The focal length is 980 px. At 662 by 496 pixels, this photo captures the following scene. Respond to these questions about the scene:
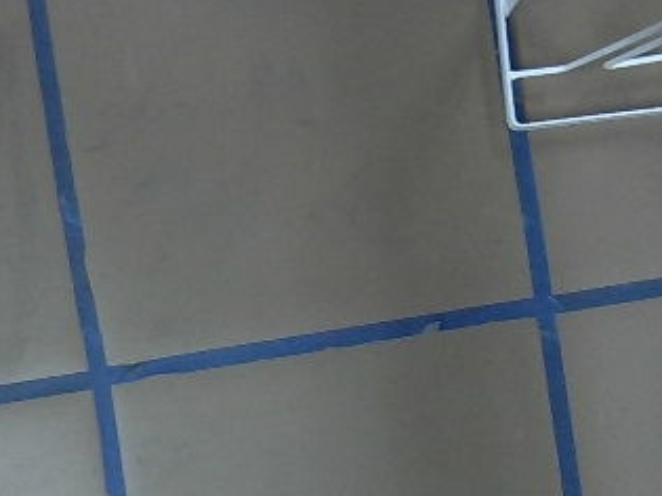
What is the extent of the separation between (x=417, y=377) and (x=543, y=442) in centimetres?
7.5

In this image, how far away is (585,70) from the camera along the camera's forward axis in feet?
1.69

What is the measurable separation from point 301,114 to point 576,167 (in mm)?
147

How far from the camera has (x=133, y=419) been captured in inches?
20.33

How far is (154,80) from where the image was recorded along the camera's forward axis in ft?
1.71

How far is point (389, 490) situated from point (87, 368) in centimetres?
17.3

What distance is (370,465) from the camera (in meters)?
0.51

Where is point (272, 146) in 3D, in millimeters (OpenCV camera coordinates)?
(-31, -53, 518)

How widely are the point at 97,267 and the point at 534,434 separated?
9.75 inches

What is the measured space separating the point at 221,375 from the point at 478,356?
5.36 inches

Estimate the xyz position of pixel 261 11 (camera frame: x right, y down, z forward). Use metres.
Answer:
(-0.036, -0.123, 0.519)

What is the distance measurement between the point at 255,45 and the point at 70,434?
228mm

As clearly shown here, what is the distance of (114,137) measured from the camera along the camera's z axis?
0.52m

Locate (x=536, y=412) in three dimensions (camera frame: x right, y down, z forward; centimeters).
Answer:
(10.9, 8.7, 51.3)

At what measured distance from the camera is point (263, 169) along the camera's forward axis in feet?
1.70

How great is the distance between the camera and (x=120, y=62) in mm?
520

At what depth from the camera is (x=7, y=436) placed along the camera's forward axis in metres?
0.52

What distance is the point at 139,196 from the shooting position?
51.9cm
